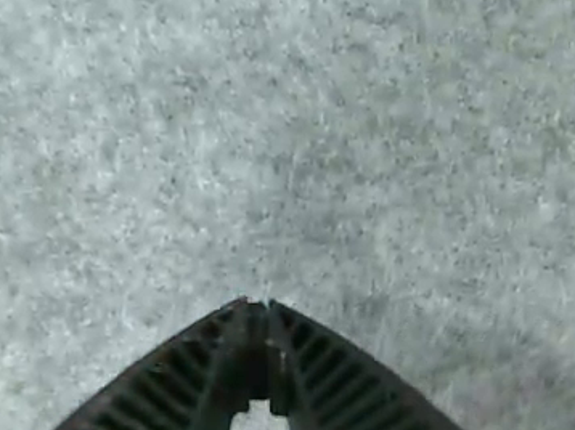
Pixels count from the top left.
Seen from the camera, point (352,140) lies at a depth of 0.137 metres.
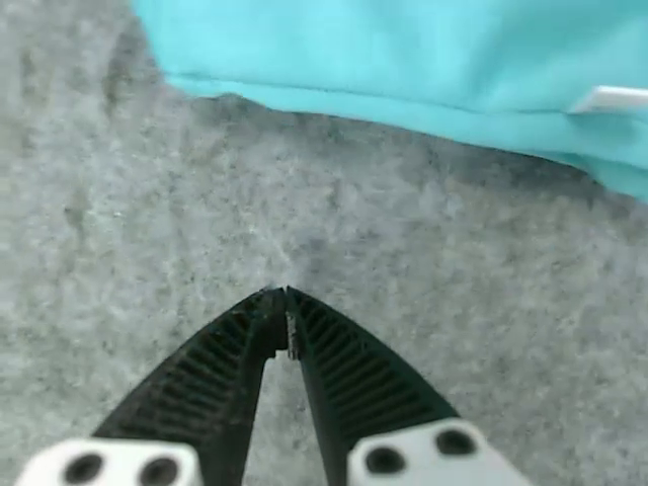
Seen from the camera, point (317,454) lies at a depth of 0.146 metres.
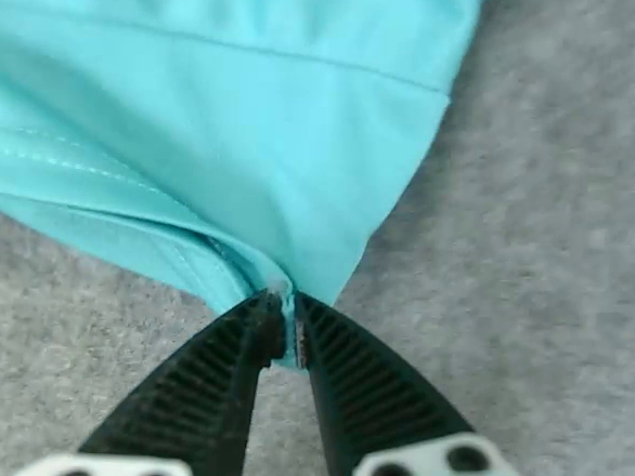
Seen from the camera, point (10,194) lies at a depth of 0.137 metres.
